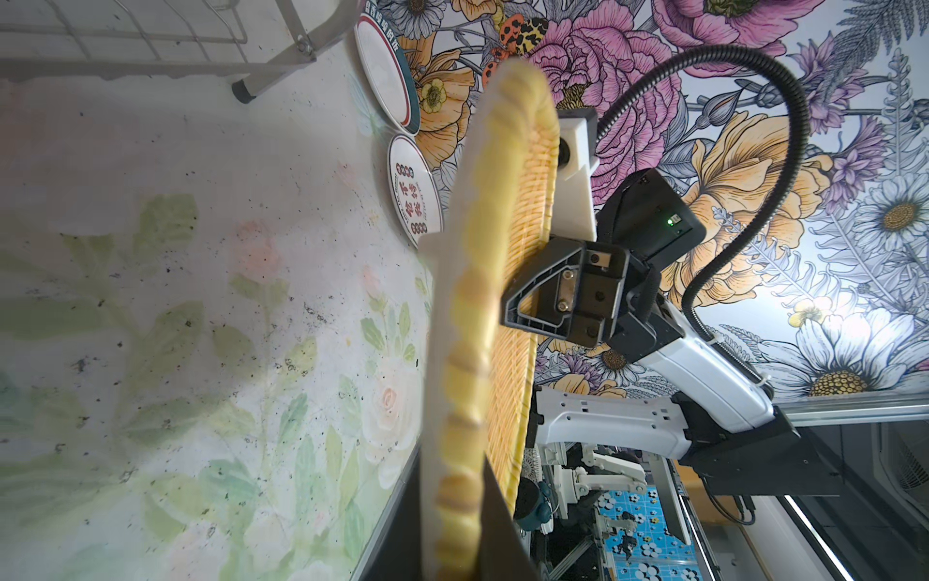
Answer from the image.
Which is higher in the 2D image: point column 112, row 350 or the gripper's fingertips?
point column 112, row 350
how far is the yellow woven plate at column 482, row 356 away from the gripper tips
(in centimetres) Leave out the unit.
4.6
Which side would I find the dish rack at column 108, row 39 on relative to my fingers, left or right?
left
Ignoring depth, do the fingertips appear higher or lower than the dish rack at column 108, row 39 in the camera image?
lower
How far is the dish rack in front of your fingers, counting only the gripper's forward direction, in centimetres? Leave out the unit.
17.9
